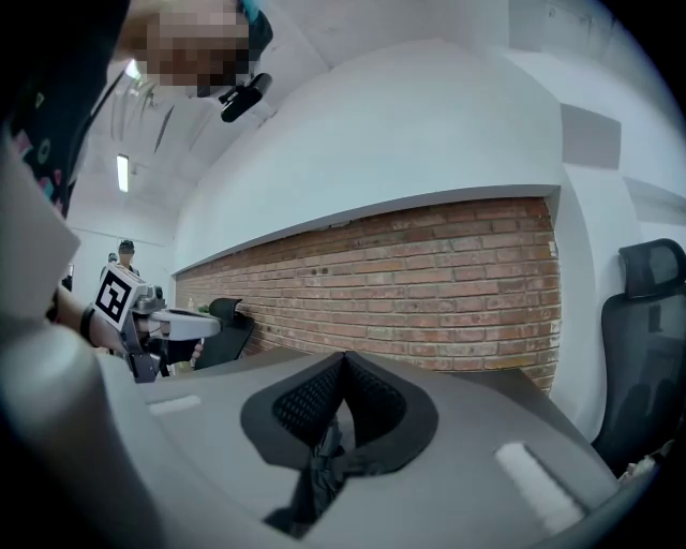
**What's the depth of point (393, 182) in this frame, in cm? Answer in a sentence.**
The estimated depth of point (393, 182) from the camera is 53.8 cm.

**Is it the case that point (475, 356) lies farther from the camera than point (357, 330)? True or false?**
False.

**If you stretched a string from point (393, 182) straight to point (333, 188), how long would it be, in cm? Answer in a sentence.**
Point (393, 182) and point (333, 188) sit about 26.3 cm from each other.

**Next, the distance between point (357, 330) and point (475, 356). (Unit: cm) Answer in a sentence.**
Point (475, 356) lies at a distance from point (357, 330) of about 49.1 cm.

**Length of the straight line joining point (428, 339) and point (449, 272), in cm? Answer in a sentence.**
The 3D distance between point (428, 339) and point (449, 272) comes to 26.7 cm.

